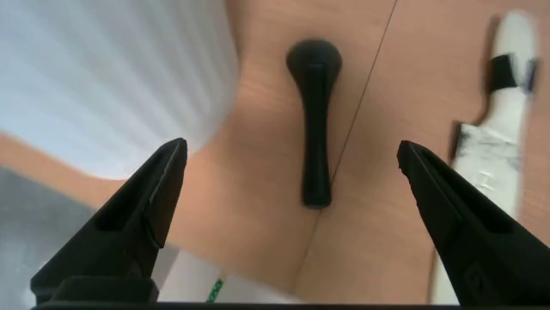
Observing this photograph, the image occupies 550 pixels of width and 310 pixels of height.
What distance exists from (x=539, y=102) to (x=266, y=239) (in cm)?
25.0

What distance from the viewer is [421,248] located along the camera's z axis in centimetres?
19.8

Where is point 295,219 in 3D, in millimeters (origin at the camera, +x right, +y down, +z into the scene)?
(16, 47, 206)

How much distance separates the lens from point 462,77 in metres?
0.24

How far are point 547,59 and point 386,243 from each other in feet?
0.72

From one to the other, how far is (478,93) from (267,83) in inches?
7.06

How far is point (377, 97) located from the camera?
238 millimetres

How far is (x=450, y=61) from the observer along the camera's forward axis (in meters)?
0.25

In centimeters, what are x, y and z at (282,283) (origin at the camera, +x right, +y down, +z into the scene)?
(0.6, 8.9, 19.2)

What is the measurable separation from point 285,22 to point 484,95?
183 millimetres

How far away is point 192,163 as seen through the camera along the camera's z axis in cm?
22.2

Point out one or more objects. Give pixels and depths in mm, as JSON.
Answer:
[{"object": "knife", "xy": [504, 147], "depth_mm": 215}, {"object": "black handle", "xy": [314, 129], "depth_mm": 213}]

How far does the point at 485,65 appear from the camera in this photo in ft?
0.80

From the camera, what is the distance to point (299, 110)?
0.23 metres

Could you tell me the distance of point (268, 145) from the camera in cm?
22.5
